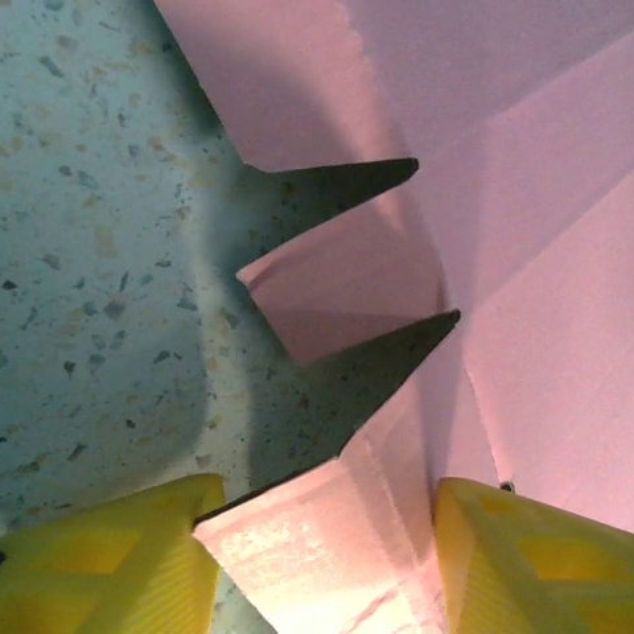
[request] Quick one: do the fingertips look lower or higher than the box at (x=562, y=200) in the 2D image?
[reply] lower
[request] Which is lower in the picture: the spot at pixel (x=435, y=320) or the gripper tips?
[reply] the gripper tips
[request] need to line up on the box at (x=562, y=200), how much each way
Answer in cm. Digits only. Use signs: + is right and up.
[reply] 4.8, 4.6
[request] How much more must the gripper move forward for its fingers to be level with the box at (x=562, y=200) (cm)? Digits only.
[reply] 4.1
